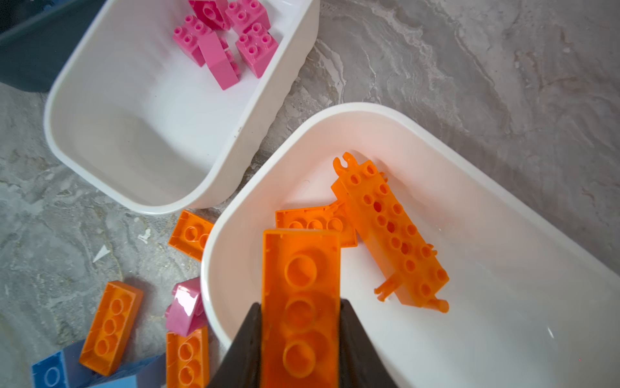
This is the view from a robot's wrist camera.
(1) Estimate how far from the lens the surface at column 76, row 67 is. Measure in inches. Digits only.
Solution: 7
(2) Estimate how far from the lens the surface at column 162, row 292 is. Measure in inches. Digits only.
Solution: 8
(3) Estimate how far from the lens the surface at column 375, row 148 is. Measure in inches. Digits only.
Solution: 6
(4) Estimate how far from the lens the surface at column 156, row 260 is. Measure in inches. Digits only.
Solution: 8
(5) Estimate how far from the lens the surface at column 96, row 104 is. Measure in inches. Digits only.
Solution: 8
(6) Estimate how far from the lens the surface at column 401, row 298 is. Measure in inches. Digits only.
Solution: 6
